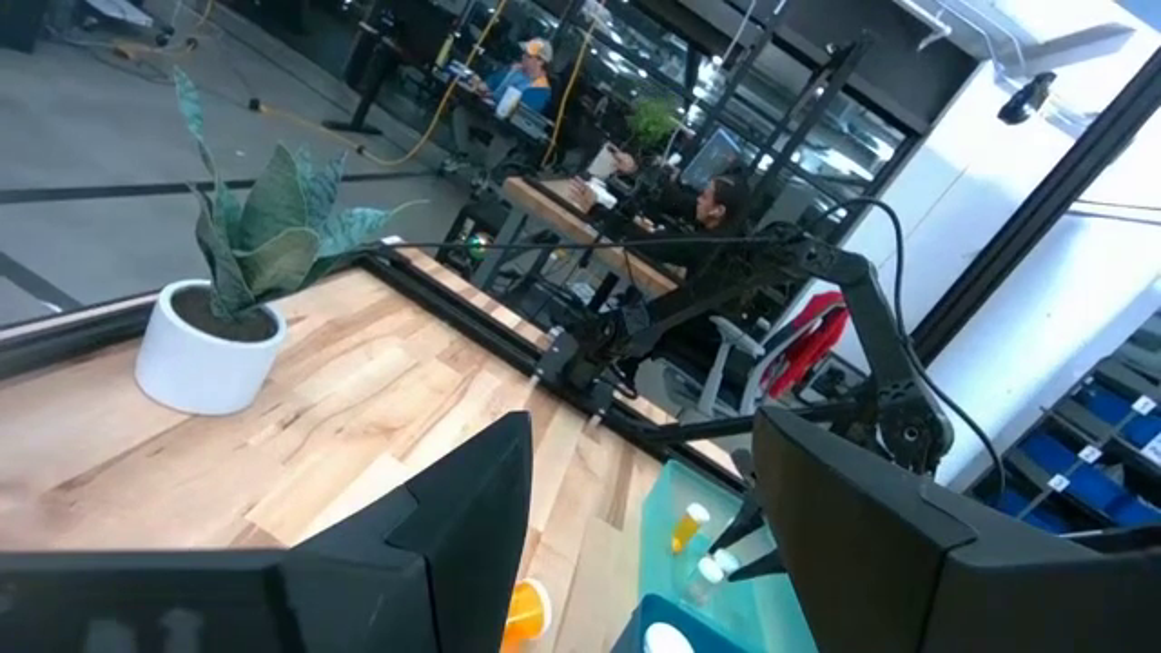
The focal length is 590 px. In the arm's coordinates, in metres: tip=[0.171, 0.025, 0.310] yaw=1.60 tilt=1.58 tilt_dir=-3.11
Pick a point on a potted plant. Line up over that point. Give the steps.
Potted plant: pixel (276, 242)
Going straight down, the gripper lands: below the image
Offset right in the image ~ -0.180 m
Offset up in the image ~ 0.313 m
Image right, in the arm's axes = (cos(yaw), sin(yaw)) = (cos(1.60), sin(1.60)) = (-0.029, 1.000)
Image up, in the arm's axes = (-sin(yaw), cos(yaw)) = (-1.000, -0.029)
Move = offset right * image right + offset up * image up = -0.180 * (-0.029, 1.000) + 0.313 * (-1.000, -0.029) = (-0.308, -0.189) m
New position = tip + move = (0.171, 0.025) + (-0.308, -0.189) = (-0.137, -0.164) m
Distance to move = sqrt((-0.308)**2 + (-0.189)**2) = 0.361 m
Lined up before the move (within 0.02 m)? 0.361 >= 0.02, so no
